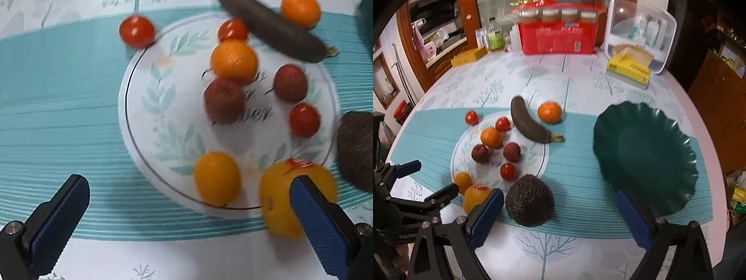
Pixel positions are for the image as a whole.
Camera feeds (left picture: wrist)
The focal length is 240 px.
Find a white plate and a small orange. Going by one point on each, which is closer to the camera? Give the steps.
White plate: pixel (148, 126), depth: about 19.1 cm
Small orange: pixel (216, 177), depth: about 14.6 cm
Depths: 14.6 < 19.1
Closer to the camera: small orange
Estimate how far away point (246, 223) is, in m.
0.156
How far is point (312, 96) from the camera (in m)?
0.202
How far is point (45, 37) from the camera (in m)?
0.243
